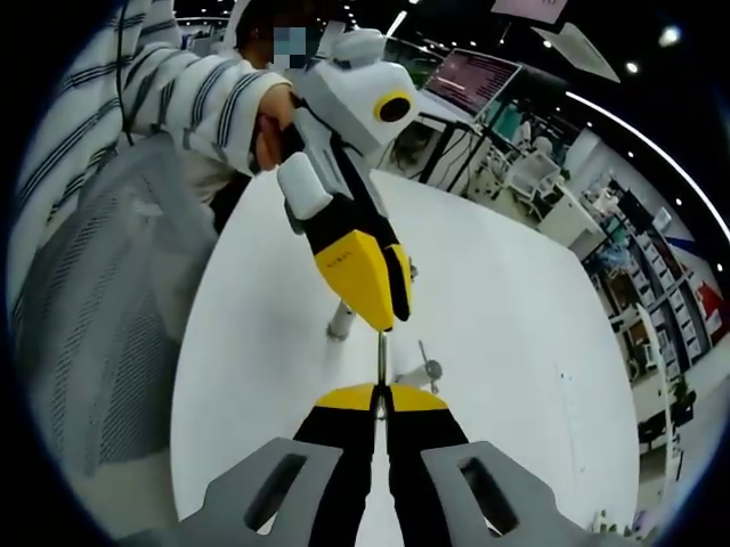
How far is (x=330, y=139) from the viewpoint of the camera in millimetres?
135

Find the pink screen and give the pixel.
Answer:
[468,79]

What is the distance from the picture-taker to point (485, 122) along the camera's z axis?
4.874ft

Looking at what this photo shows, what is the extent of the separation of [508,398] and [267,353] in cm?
31.3

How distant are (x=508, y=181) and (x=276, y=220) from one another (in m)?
2.327

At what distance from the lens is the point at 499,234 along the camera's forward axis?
0.549 meters

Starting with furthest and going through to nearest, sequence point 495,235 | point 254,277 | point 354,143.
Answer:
1. point 495,235
2. point 254,277
3. point 354,143

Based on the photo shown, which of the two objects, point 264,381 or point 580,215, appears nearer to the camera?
point 264,381

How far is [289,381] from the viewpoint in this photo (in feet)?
0.679

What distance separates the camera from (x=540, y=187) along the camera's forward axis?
269.0 centimetres

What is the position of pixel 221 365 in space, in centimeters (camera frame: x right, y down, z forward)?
(-15.0, 8.4, 18.9)

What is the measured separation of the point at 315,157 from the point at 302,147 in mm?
12

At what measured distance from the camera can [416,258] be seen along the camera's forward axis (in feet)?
1.234

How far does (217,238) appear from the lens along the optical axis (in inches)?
10.77

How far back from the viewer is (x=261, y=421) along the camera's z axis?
0.570 ft

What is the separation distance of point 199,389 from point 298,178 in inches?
8.26

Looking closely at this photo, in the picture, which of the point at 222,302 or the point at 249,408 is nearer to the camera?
the point at 249,408

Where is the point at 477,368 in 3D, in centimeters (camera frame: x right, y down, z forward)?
(13.5, 12.0, 28.8)
